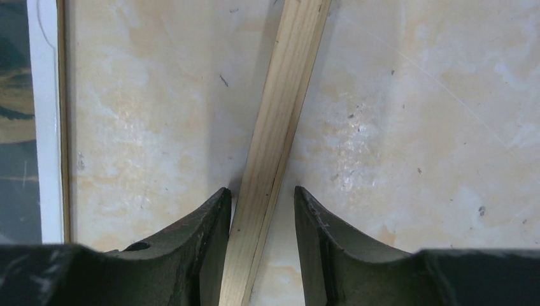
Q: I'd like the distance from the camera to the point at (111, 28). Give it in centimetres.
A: Close to 13.1 cm.
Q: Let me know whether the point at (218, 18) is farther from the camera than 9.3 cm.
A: Yep.
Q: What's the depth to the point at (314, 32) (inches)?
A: 4.9 in or so.
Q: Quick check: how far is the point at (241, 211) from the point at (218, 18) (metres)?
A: Best guess: 0.095 m.
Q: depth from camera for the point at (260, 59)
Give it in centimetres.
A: It's roughly 13.5 cm from the lens.
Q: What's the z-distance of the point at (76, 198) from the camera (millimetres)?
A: Approximately 154 mm.
